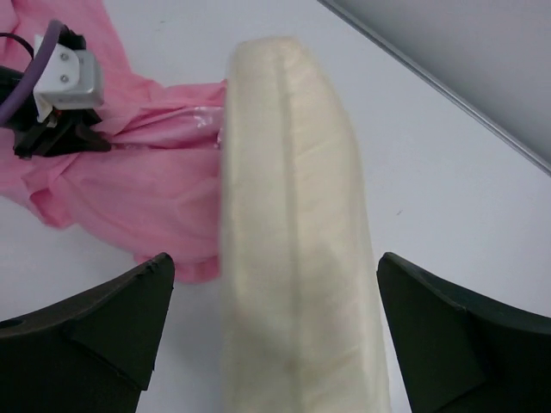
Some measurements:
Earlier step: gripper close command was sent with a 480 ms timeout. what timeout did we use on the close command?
480 ms
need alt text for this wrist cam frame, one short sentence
A long cream object between two black gripper jaws, with pink cloth and another device on a white surface.
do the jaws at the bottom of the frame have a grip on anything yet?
no clear grip, jaws look open
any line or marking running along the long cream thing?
a lengthwise seam or crease
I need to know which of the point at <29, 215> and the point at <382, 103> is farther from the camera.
The point at <382, 103>
